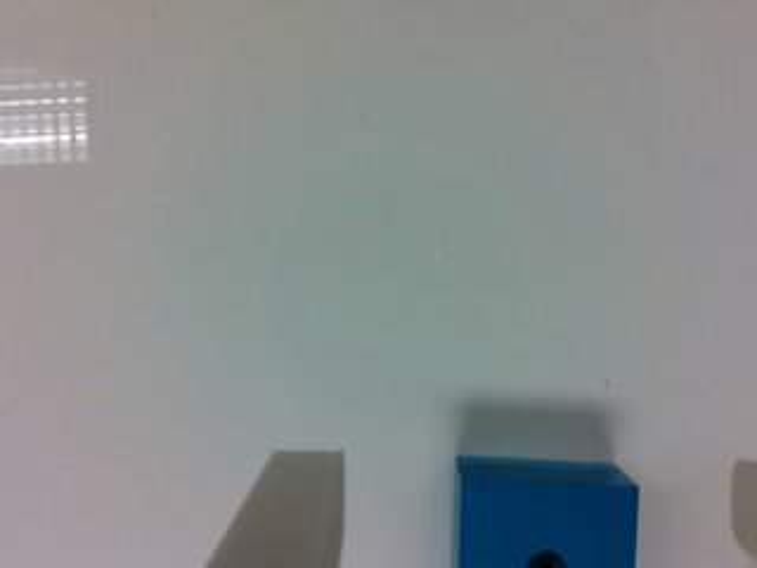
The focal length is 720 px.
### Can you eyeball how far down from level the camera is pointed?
87°.

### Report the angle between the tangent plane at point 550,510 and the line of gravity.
89°.

